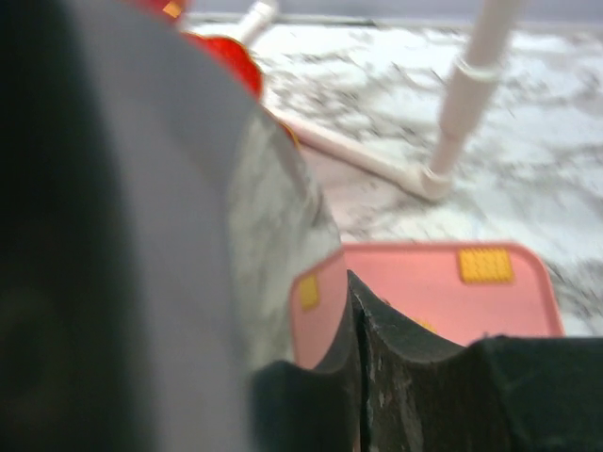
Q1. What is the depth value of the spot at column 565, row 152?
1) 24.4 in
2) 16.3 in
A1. 2) 16.3 in

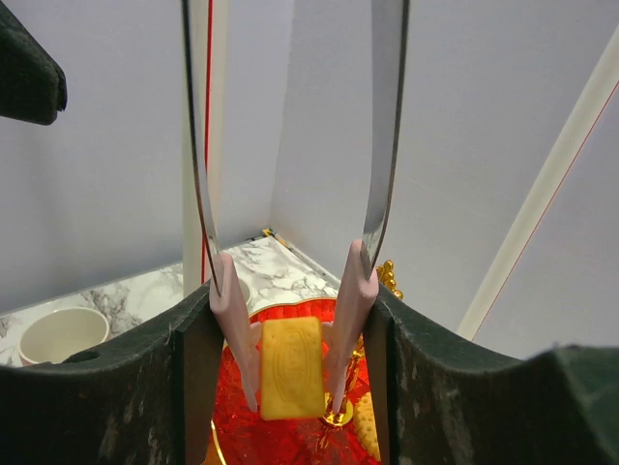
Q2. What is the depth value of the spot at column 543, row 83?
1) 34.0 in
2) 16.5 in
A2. 2) 16.5 in

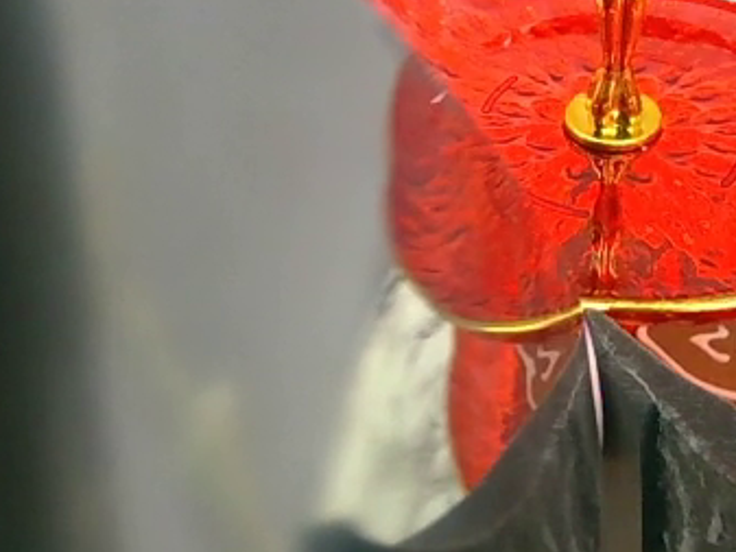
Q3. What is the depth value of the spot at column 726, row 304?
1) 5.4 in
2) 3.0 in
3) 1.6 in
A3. 1) 5.4 in

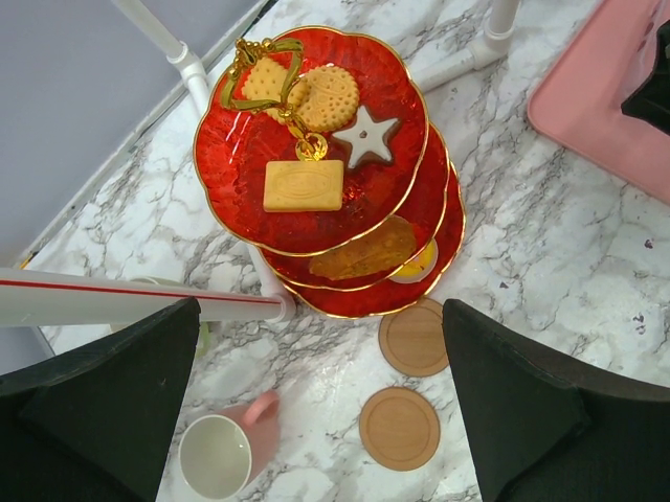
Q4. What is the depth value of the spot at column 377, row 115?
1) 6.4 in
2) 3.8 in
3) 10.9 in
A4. 3) 10.9 in

